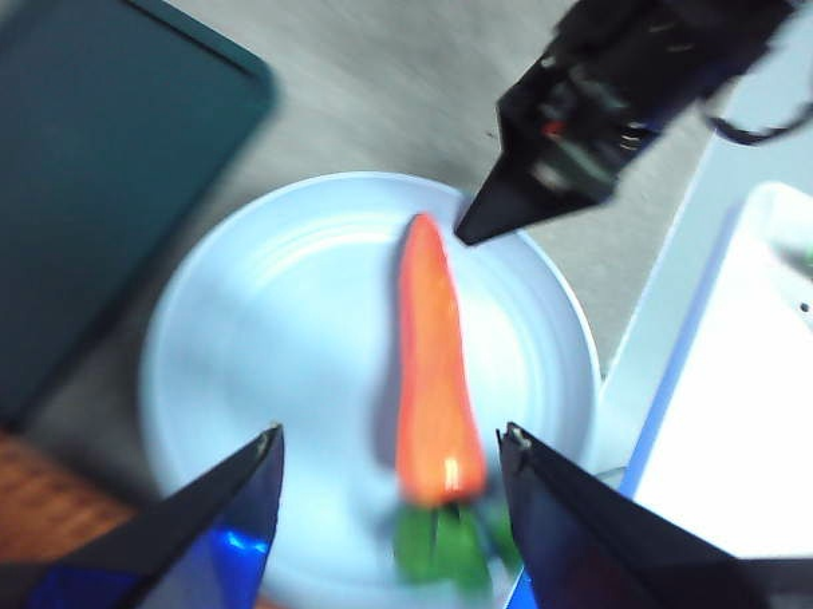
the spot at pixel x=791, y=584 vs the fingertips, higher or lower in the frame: Lower
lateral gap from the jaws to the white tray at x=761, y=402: 21 cm right
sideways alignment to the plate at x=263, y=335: 7 cm left
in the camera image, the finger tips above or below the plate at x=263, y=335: Below
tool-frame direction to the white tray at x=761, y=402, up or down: Down
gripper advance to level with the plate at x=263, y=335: 18 cm
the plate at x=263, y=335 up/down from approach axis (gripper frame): 4 cm down
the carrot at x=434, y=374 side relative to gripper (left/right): Right
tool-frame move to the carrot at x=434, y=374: 2 cm right; 5 cm down; 15 cm forward
